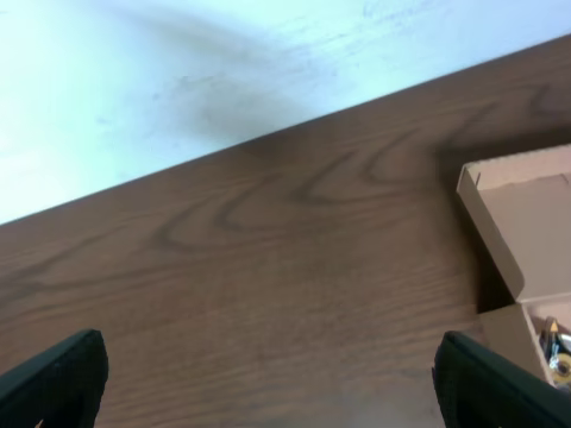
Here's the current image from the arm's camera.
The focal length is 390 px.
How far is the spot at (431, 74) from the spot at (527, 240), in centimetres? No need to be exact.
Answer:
around 27 centimetres
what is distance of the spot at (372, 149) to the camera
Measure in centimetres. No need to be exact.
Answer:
around 53 centimetres
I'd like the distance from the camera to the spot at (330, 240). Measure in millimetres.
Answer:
around 491 millimetres
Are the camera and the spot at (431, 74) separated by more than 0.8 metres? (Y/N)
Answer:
N
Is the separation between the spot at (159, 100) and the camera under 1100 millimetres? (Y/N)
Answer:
Y
